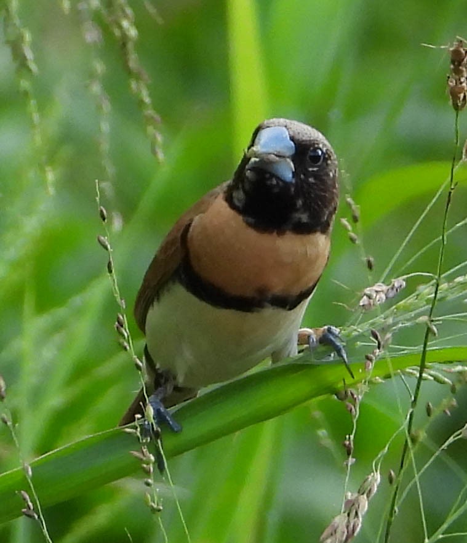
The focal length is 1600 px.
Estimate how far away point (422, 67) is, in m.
0.432
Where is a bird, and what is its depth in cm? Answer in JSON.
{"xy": [240, 271], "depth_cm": 40.5}
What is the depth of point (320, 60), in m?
0.449
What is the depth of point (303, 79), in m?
0.448
